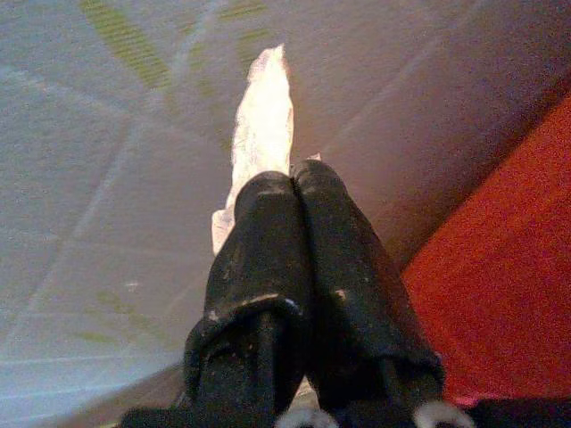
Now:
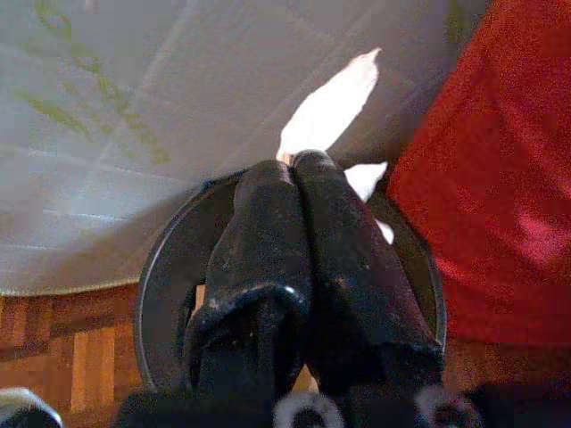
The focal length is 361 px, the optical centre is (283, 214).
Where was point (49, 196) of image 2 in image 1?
[70, 377]
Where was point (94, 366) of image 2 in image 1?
out of view
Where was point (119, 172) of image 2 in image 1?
[133, 355]
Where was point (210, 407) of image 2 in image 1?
on the gripper
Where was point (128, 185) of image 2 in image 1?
[138, 361]
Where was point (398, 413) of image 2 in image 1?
on the gripper
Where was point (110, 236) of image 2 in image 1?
[111, 392]
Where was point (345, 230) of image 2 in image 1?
on the gripper
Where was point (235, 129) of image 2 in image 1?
hidden
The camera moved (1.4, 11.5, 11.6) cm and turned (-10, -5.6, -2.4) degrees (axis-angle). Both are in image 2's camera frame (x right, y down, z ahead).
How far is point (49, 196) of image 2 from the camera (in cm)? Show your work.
Same point in image 1: (70, 377)
Lens distortion: small
With the camera's turn undone = (70, 377) rotated by (10, 5.6, 2.4) degrees = (121, 293)
Shift in y = 293 - 196 = 97 px
Pixels from centre = 293 - 214 = 79 px
Depth = (focal length × move down - pixels from centre × move ahead) / shift = (361 × 11.5 - 79 × 11.6) / 97 = (4151.5 - 916.4) / 97 = 3235.1 / 97 = 33.4 cm
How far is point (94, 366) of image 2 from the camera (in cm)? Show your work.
Same point in image 1: out of view, so can't triangulate
Depth by eye ≈ 60.8 cm
